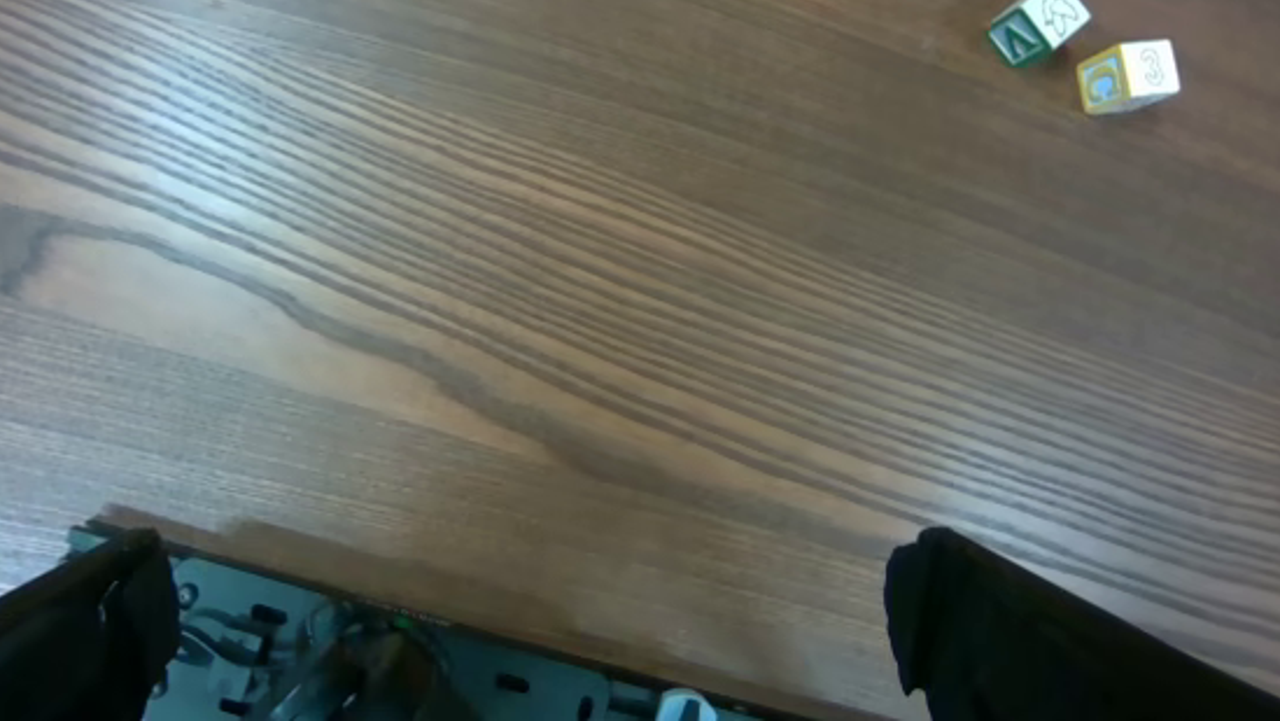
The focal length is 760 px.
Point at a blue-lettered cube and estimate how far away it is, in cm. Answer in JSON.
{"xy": [1043, 19], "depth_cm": 39.1}
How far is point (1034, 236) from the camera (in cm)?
41.0
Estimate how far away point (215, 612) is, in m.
0.324
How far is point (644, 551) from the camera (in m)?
0.370
